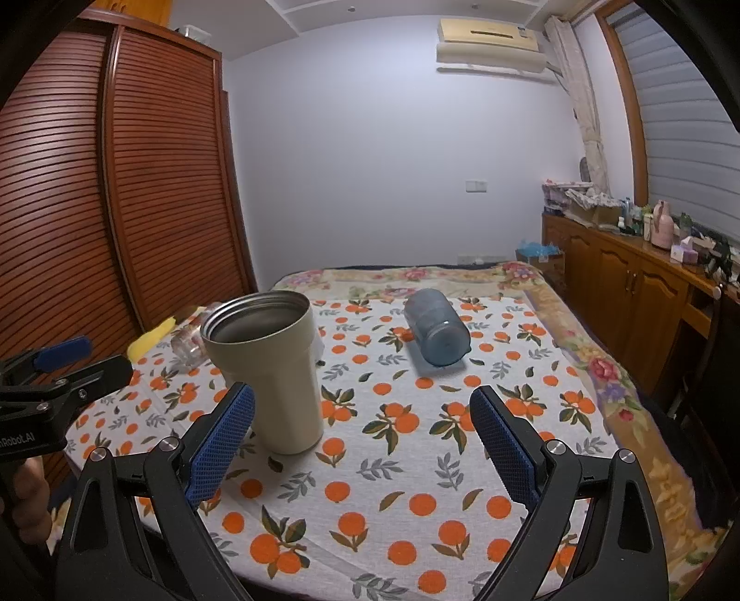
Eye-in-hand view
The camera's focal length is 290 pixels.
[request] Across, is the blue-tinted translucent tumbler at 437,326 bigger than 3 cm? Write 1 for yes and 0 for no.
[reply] 1
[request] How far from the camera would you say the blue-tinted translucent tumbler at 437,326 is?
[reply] 12.5 in.
